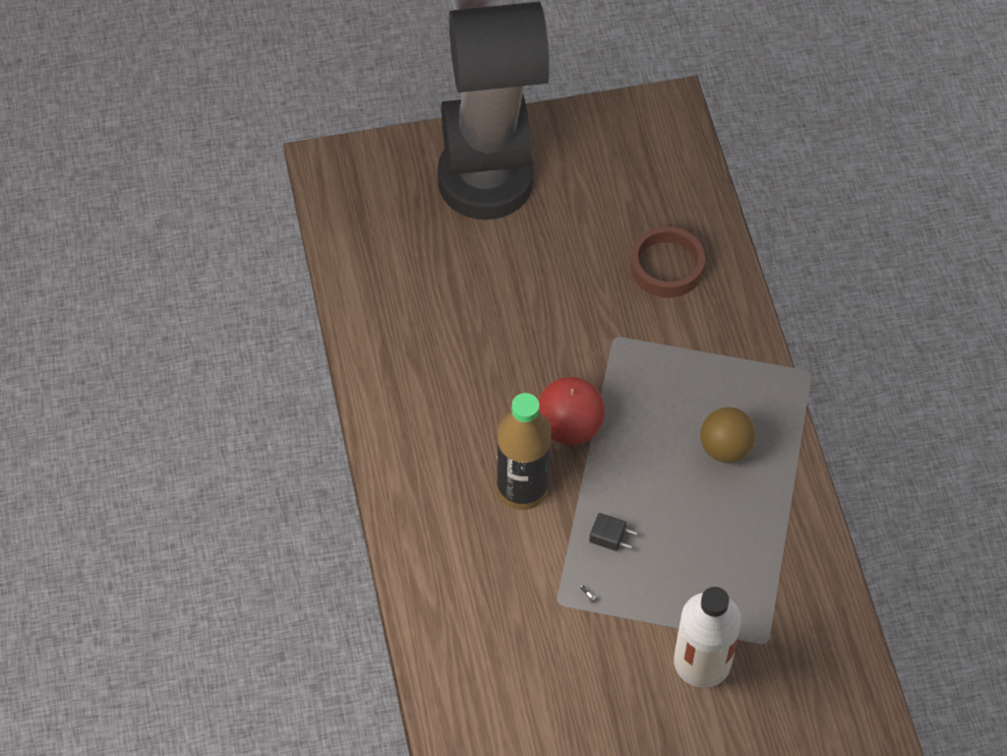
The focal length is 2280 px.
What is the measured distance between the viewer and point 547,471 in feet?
8.68

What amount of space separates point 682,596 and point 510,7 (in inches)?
27.53

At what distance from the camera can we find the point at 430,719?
2.55 m

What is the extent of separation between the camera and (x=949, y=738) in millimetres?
3310

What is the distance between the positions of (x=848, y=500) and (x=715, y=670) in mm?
1031

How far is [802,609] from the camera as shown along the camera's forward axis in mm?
2625

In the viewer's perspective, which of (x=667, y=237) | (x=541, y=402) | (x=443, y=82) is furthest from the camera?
(x=443, y=82)

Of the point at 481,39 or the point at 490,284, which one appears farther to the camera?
the point at 490,284

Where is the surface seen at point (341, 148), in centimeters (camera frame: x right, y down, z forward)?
(-21.0, -29.9, 296.6)

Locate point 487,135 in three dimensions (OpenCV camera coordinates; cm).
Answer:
(-2.0, -29.2, 274.9)

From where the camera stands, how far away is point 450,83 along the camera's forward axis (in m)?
3.94

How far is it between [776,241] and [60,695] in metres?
1.37

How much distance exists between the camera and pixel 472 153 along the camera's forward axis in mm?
2812

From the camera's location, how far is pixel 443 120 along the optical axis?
2.86m

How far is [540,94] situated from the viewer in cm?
392.6

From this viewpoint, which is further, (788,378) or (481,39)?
(788,378)

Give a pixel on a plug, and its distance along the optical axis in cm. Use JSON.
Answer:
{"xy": [609, 532], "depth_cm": 265.1}

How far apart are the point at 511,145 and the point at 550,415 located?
0.36 m
